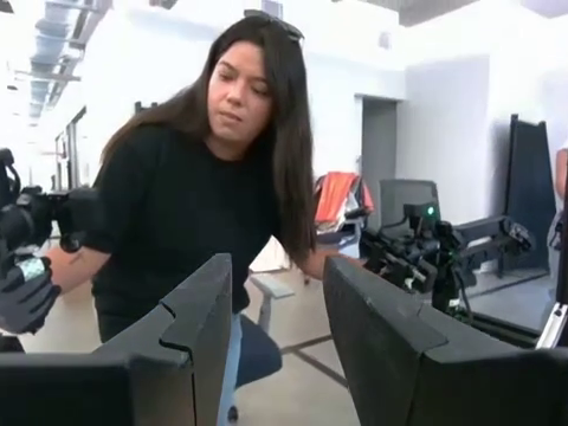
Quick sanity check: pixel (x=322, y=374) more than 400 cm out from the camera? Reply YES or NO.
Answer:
NO
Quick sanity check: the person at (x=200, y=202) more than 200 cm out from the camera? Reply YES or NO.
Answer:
NO
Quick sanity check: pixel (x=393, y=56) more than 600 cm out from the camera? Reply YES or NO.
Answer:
NO
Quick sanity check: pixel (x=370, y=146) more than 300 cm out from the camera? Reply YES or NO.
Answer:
YES
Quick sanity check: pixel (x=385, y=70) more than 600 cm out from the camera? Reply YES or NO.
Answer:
NO
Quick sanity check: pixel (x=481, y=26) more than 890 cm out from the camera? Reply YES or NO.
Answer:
NO
